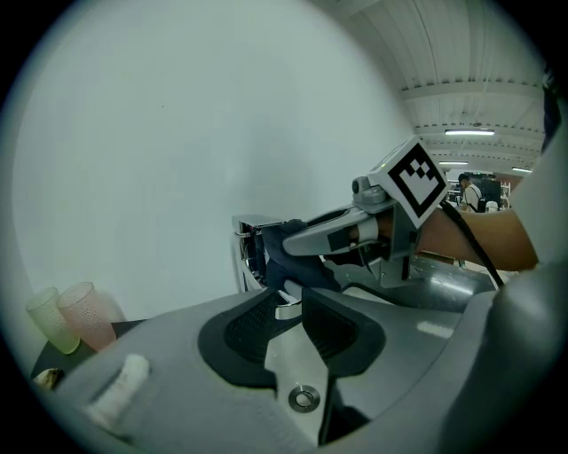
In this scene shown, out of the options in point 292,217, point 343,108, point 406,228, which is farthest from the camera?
point 343,108

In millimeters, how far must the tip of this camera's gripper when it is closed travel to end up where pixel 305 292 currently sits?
20

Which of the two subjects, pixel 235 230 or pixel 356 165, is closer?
pixel 235 230

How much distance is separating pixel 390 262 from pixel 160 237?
1.048 feet

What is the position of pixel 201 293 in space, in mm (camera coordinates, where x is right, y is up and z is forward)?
(-159, -130, 216)

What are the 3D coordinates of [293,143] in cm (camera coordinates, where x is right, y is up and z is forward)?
(2.0, 19.7, 29.0)

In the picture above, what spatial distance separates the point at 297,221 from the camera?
0.531 feet

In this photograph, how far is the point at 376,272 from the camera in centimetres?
13.2

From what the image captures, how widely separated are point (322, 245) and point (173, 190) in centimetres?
23.1

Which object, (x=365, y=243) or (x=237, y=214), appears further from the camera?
(x=237, y=214)

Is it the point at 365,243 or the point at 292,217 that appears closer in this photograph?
the point at 365,243

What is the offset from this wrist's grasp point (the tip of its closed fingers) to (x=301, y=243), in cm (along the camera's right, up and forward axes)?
(0.9, 3.4, 3.0)

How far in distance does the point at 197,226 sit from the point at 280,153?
0.733ft

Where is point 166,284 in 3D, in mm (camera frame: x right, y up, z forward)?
(-206, -103, 177)

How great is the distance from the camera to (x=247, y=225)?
0.17 meters

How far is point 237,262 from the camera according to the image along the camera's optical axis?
0.759 feet

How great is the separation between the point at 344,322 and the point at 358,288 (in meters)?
0.28

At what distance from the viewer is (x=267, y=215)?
0.28 meters

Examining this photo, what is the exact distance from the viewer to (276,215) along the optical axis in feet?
0.96

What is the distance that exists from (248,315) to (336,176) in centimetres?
42.7

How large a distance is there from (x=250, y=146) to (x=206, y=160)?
0.296 ft

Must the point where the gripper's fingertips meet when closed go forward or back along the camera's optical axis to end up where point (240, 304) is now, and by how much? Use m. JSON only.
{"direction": "back", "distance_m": 0.041}

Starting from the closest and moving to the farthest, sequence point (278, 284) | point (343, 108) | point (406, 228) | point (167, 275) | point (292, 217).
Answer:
point (406, 228)
point (278, 284)
point (167, 275)
point (292, 217)
point (343, 108)

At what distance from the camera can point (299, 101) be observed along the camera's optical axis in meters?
0.28

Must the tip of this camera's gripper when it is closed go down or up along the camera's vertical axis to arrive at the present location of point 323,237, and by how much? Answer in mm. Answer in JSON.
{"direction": "up", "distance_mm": 42}

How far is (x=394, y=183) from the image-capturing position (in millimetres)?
92

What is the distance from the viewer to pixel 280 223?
154mm
